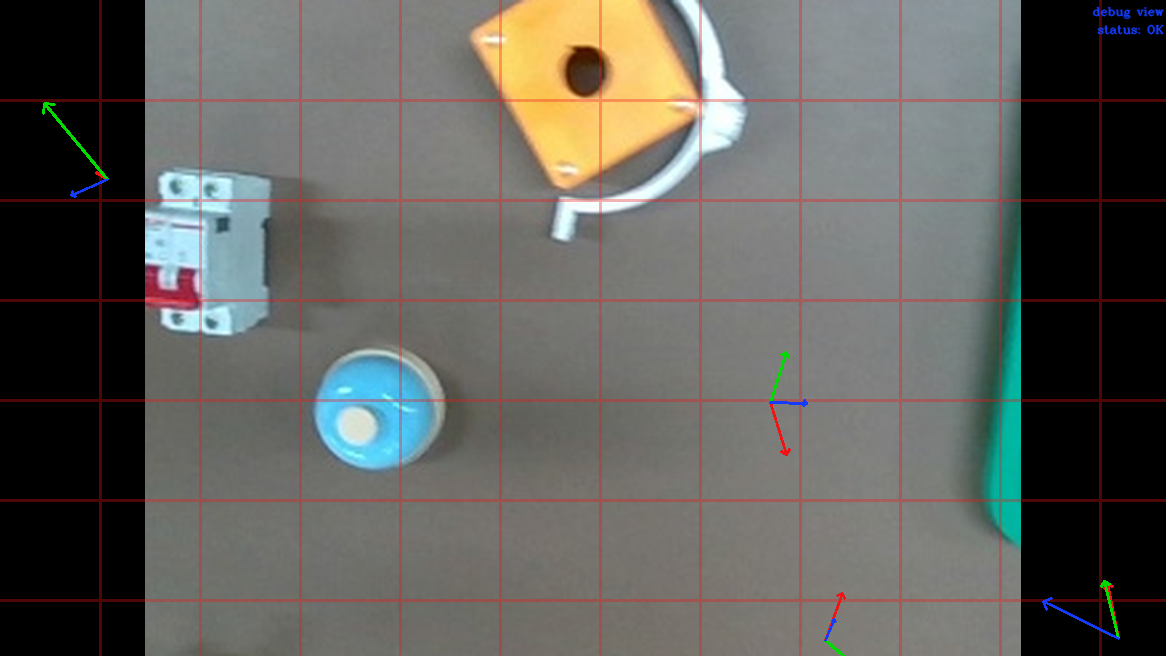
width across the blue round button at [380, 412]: 64 mm
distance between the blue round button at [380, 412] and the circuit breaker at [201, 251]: 113 mm
